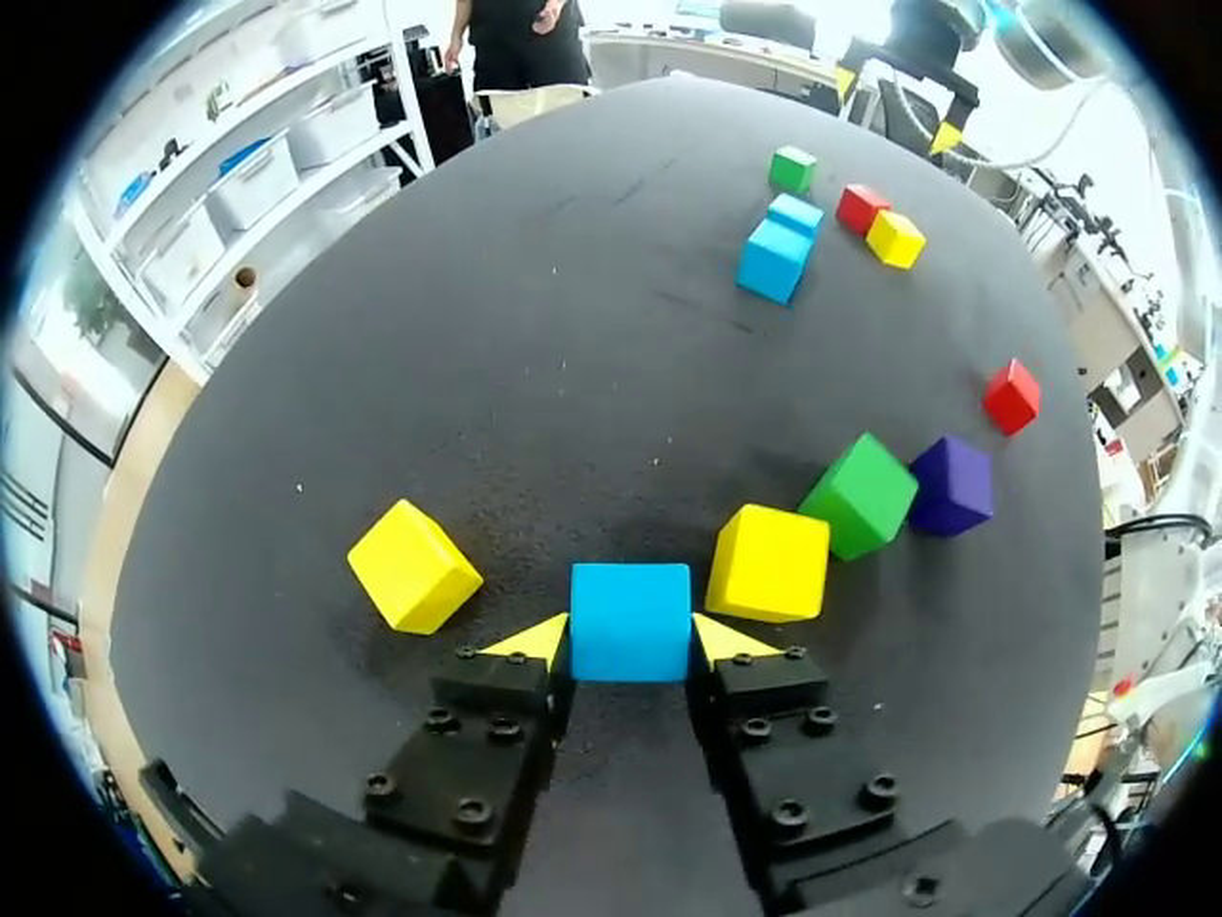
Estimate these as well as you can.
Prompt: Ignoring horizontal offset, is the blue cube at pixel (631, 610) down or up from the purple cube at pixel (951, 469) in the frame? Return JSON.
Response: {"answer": "down"}

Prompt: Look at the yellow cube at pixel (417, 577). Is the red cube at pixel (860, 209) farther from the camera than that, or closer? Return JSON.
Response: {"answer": "farther"}

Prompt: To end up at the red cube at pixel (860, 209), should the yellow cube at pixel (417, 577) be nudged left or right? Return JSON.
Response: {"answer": "right"}

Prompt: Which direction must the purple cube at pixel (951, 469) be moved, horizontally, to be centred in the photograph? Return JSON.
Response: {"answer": "left"}

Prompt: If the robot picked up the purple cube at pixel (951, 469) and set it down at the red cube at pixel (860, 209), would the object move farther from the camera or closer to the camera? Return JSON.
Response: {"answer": "farther"}

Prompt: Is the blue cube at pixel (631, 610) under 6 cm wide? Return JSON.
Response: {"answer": true}

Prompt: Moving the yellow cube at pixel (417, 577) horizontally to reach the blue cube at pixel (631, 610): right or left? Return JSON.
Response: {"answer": "right"}

